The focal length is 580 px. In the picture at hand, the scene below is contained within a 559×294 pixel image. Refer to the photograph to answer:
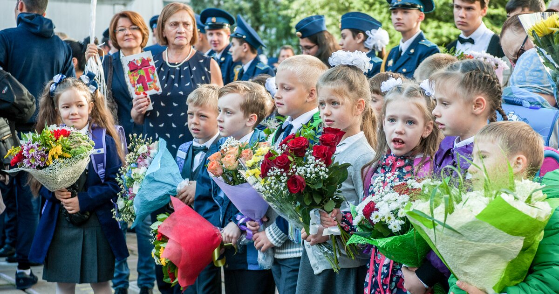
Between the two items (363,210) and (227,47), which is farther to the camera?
(227,47)

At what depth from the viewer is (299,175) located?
2.82m

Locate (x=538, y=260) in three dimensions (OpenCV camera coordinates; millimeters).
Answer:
(961, 419, 2148)

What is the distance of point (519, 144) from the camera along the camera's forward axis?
2402 mm

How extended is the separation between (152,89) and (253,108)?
1.36 metres

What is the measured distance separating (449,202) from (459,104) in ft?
3.48

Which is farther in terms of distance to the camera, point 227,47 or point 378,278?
point 227,47

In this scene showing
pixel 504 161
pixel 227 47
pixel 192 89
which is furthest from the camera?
pixel 227 47

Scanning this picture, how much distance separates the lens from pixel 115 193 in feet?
14.6

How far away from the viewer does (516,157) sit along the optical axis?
241cm

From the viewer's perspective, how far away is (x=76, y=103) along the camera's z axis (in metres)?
4.63

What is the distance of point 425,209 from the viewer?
2100 mm

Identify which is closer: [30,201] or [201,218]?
[201,218]

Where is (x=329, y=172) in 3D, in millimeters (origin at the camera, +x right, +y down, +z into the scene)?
(247, 125, 2863)

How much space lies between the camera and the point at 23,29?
19.8 ft

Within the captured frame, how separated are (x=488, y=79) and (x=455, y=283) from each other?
1.16 m

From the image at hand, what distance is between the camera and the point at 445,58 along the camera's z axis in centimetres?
413

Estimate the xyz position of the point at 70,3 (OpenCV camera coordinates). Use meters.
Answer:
(-4.14, -2.83, 11.48)

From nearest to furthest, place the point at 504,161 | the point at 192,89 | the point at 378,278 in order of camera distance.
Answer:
1. the point at 504,161
2. the point at 378,278
3. the point at 192,89

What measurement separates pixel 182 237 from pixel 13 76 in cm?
298

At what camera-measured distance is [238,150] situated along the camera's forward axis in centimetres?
340

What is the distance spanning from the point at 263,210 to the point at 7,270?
387cm

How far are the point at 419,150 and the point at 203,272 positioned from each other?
184 cm
